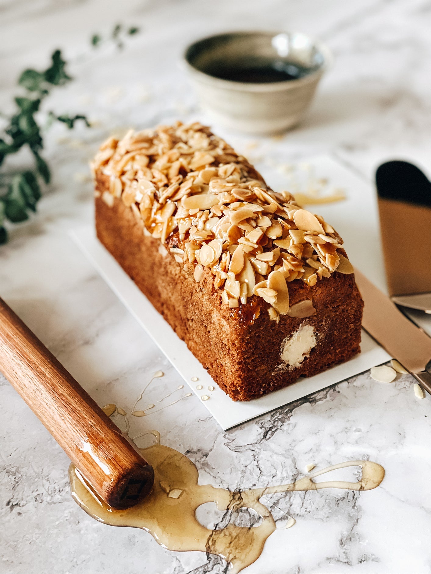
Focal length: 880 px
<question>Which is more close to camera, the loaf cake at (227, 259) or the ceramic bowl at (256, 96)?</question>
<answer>the loaf cake</answer>
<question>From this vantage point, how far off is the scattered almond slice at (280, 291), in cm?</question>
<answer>42.3 centimetres</answer>
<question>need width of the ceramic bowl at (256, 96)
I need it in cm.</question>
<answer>9.5 centimetres</answer>
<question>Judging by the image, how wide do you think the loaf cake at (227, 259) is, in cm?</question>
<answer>9.0 centimetres</answer>
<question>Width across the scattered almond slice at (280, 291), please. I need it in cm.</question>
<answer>1.1 centimetres</answer>
